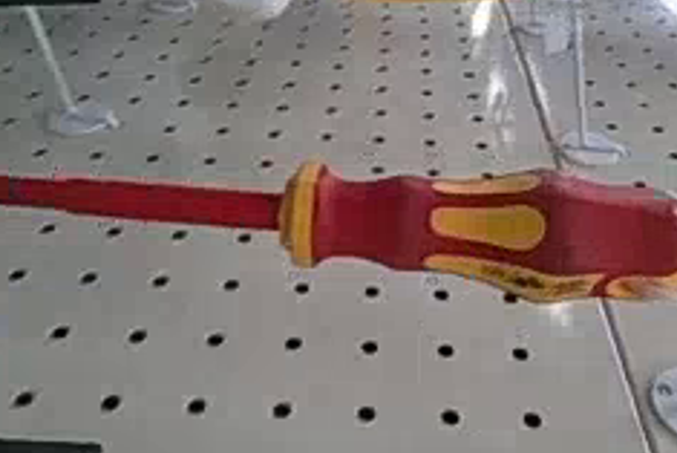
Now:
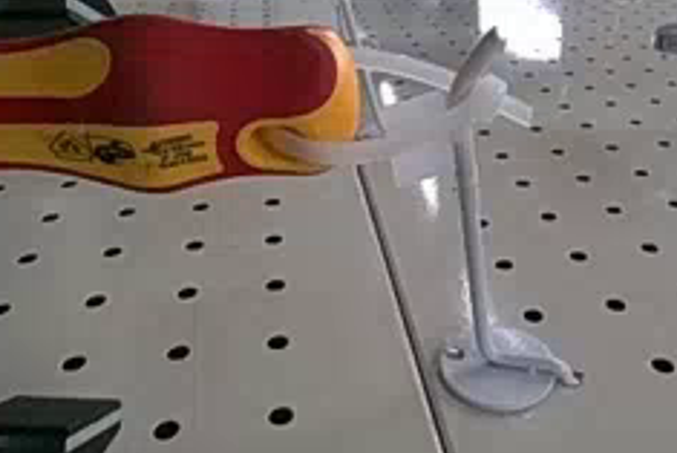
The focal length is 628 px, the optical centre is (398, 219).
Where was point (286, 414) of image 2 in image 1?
[536, 419]
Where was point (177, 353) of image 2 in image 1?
[444, 351]
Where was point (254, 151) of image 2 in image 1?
[617, 288]
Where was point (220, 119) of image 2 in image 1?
[607, 273]
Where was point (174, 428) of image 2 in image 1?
[455, 416]
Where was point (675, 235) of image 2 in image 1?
out of view
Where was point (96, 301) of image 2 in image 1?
[370, 290]
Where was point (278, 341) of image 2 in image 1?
[520, 353]
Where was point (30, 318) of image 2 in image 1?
[327, 300]
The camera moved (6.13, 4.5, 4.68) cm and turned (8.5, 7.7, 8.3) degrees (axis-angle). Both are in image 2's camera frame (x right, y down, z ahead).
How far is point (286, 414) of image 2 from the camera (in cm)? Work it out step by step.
Same point in image 1: (536, 419)
Lens distortion: small
Without the rotation = (536, 419) rotated by (-8.5, -7.7, -8.3) degrees = (490, 504)
Parallax in x = 490 - 286 = 204 px
Pixels from centre = 490 - 398 = 92 px
Depth = (focal length * move right - pixels from centre * move ahead) / parallax = (628 * 6.13 - 92 * 4.68) / 204 = (3849.64 - 430.56) / 204 = 3419.08 / 204 = 16.8 cm
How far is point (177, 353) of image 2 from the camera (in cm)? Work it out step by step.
Same point in image 1: (444, 351)
Lens distortion: small
Without the rotation = (444, 351) rotated by (-8.5, -7.7, -8.3) degrees = (386, 449)
Parallax in x = 386 - 177 = 209 px
Pixels from centre = 386 - 398 = -12 px
Depth = (focal length * move right - pixels from centre * move ahead) / parallax = (628 * 6.13 - (-12) * 4.68) / 209 = (3849.64 - (-56.16)) / 209 = 3905.8 / 209 = 18.7 cm
